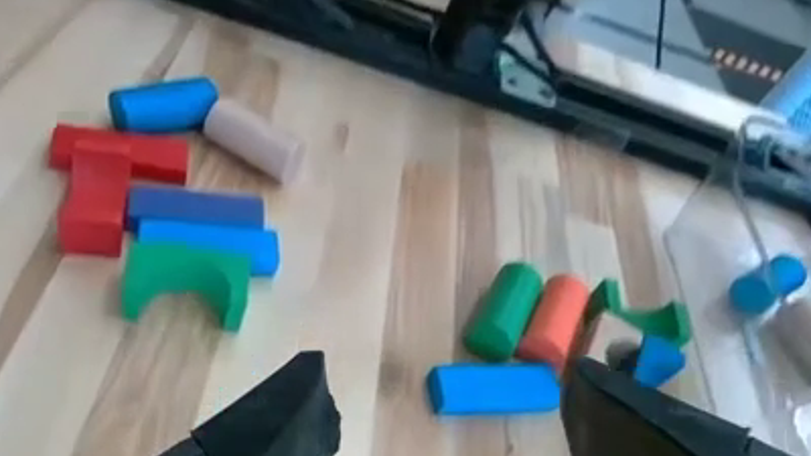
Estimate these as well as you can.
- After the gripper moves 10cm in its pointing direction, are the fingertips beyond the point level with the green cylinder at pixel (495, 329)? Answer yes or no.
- no
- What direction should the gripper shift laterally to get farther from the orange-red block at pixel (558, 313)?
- left
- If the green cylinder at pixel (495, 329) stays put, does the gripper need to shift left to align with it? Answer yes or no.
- no
